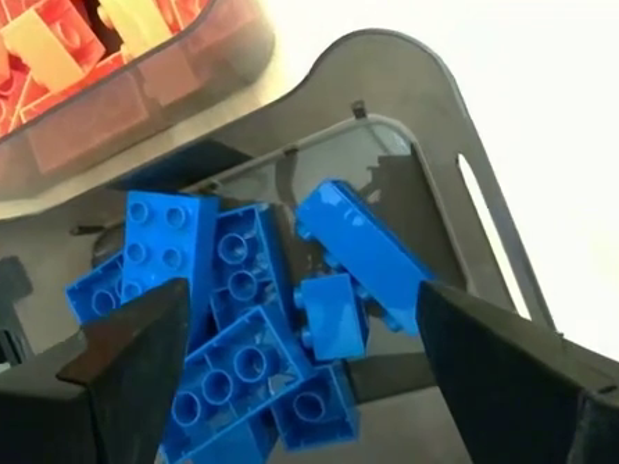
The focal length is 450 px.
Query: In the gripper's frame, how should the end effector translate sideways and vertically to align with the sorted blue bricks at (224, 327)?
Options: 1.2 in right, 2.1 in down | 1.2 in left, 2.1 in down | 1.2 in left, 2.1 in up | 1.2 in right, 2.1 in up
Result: 1.2 in left, 2.1 in down
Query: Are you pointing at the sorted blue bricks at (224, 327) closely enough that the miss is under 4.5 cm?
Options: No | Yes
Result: No
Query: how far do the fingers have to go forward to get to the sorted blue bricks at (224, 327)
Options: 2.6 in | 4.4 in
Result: 2.6 in
